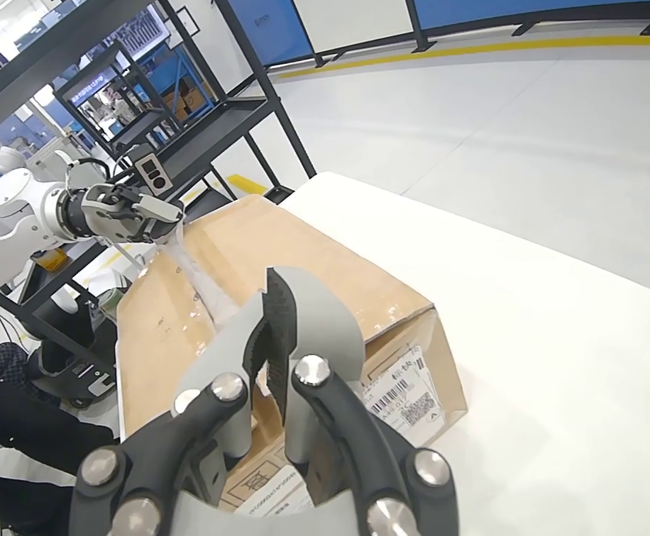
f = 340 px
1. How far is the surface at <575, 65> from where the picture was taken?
In this image, the depth of the surface at <575, 65> is roughly 1702 mm.
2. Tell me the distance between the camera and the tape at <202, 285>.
From the viewpoint of this photo, the tape at <202, 285> is 331 mm away.
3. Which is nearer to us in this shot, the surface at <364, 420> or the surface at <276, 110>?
When the surface at <364, 420> and the surface at <276, 110> are compared by distance to the camera, the closer is the surface at <364, 420>.
